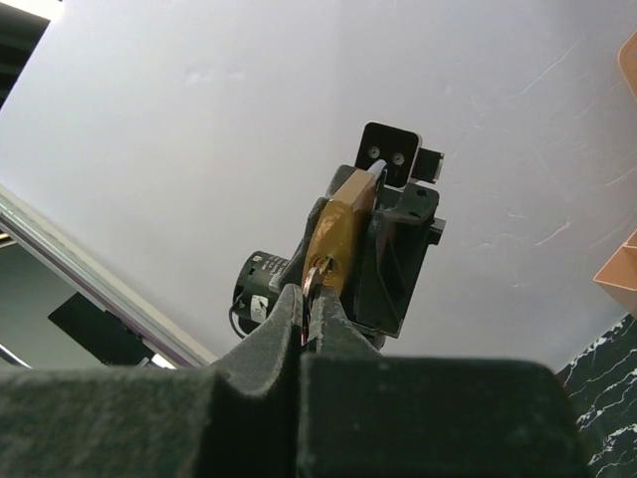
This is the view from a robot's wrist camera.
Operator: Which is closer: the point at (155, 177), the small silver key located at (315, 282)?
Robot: the small silver key located at (315, 282)
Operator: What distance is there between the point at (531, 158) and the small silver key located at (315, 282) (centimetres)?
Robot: around 58.4 centimeters
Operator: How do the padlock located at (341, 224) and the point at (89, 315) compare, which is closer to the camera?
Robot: the padlock located at (341, 224)
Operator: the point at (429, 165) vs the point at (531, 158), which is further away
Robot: the point at (531, 158)
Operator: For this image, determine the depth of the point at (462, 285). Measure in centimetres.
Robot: around 68.3 centimeters
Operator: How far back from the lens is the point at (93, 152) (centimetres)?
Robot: around 72.4 centimeters
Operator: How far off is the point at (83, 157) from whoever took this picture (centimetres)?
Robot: around 72.8 centimeters
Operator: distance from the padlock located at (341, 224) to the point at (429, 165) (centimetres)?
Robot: around 17.9 centimeters
